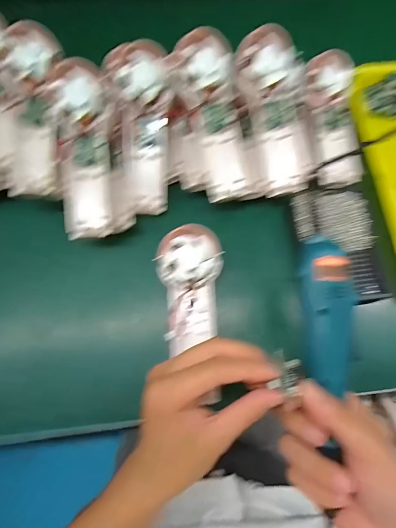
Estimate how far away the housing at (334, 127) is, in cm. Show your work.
Edges: (327, 50), (338, 188)
Actual size ≈ 17.6 cm
Apparent size = sqrt((338 - 327)^2 + (188 - 50)^2) = 138 px
Focal length ≈ 290 px
Depth = focal length * actual size / apparent size = 290 * 17.6 / 138 = 37.0 cm
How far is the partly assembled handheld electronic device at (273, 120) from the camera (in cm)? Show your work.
Edges: (260, 26), (297, 192)
Actual size ≈ 19.9 cm
Apparent size = sqrt((297 - 260)^2 + (192 - 26)^2) = 170 px
Depth = focal length * actual size / apparent size = 290 * 19.9 / 170 = 33.9 cm
